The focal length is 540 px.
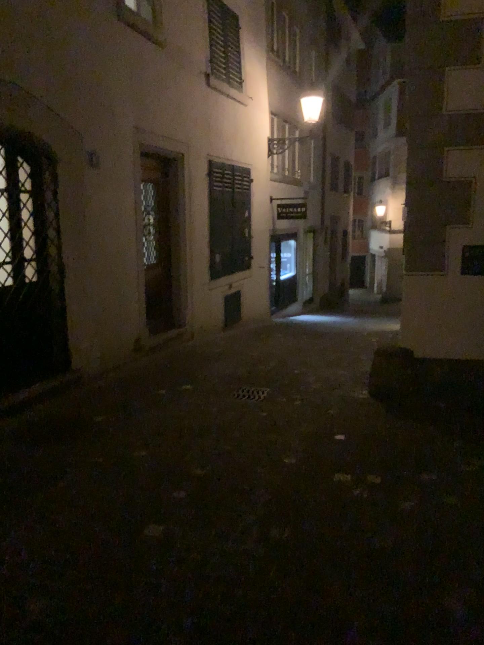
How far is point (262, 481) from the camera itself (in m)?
3.45

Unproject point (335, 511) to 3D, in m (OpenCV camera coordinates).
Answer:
(0.53, 1.10, 3.03)

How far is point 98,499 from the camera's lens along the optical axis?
10.6ft

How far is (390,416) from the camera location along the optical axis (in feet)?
15.0

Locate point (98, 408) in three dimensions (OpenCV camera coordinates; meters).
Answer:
(-1.30, 0.84, 4.92)

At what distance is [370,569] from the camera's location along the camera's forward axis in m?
2.49

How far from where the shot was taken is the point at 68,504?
125 inches

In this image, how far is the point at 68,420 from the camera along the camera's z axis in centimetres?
458

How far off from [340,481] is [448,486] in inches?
25.4

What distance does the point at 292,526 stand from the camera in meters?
2.89

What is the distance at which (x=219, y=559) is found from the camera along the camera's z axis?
2.61 meters

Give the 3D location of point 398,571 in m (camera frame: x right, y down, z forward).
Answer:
(0.71, 1.16, 2.45)

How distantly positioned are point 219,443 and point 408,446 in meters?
1.39

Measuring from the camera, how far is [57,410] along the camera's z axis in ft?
15.8

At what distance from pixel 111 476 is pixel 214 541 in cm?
105
